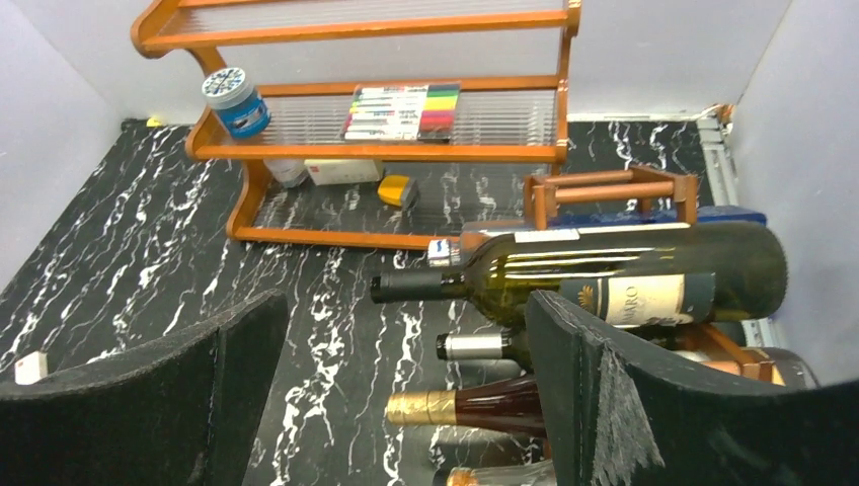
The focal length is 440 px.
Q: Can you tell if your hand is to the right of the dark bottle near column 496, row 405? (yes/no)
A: No.
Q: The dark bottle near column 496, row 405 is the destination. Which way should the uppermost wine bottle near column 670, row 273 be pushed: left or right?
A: Left.
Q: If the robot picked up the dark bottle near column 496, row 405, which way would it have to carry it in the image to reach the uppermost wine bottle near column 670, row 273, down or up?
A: Up.
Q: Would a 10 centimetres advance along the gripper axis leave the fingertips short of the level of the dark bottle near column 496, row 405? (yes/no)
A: No.
